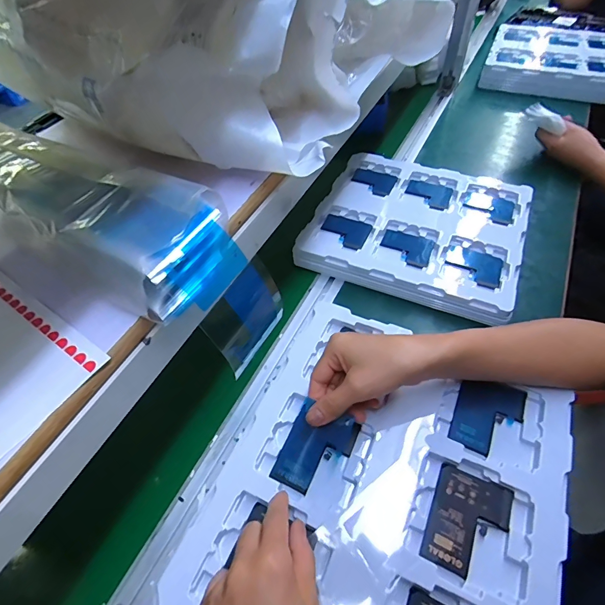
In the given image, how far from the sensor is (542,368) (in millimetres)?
333

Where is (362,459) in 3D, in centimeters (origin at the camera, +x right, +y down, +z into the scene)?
(5.6, 14.4, 33.9)

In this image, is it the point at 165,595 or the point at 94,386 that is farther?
the point at 165,595

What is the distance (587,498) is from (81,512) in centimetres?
95.3

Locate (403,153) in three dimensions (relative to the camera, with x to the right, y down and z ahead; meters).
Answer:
(0.211, -0.311, 0.760)

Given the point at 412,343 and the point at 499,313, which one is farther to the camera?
the point at 499,313

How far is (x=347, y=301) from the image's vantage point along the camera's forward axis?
0.569 meters

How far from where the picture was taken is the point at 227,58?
0.268 m

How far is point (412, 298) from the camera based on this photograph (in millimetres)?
524

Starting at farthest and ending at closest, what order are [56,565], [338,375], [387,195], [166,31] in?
[387,195]
[56,565]
[338,375]
[166,31]

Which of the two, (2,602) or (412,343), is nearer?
(412,343)

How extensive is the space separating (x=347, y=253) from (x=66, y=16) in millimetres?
394

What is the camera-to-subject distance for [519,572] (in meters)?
0.284

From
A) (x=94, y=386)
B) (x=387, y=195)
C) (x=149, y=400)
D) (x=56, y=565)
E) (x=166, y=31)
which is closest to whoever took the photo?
(x=94, y=386)

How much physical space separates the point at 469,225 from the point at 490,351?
11.93 inches

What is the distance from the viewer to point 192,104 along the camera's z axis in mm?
295

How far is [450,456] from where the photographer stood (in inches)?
13.12

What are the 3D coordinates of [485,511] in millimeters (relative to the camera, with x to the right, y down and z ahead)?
(156, 178, 312)

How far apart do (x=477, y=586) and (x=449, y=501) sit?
2.31 inches

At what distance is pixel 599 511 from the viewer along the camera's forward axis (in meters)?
0.764

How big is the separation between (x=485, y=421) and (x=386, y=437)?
9.9cm

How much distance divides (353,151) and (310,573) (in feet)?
2.163

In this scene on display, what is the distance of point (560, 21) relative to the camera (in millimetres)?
971
